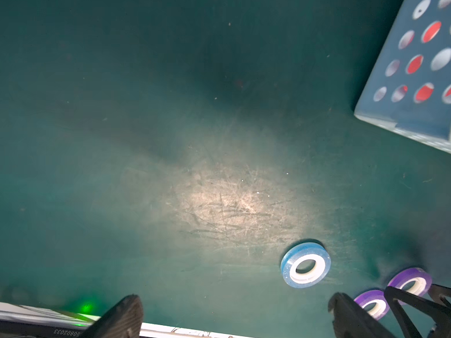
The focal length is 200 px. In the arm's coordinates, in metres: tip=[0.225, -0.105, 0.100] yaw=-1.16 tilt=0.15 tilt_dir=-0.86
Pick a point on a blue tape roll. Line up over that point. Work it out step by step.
Blue tape roll: pixel (306, 251)
Going straight down, the gripper lands at: (224, 198)
Gap right in the picture ≈ 0.084 m
Gap up in the picture ≈ -0.063 m
Picture right, in the arm's axes = (cos(yaw), sin(yaw)) = (cos(-1.16), sin(-1.16)) = (0.399, -0.917)
Picture up, in the arm's axes = (-sin(yaw), cos(yaw)) = (0.917, 0.399)
Move = gap right × picture right + gap up × picture up = 0.084 × (0.399, -0.917) + (-0.063) × (0.917, 0.399) = (-0.024, -0.102) m
Goal = tip + move = (0.225, -0.105) + (-0.024, -0.102) = (0.201, -0.207) m
Distance to move = √((-0.024)² + (-0.102)²) = 0.105 m
Already lined up (within 0.02 m)? 0.105 ≥ 0.02, so no
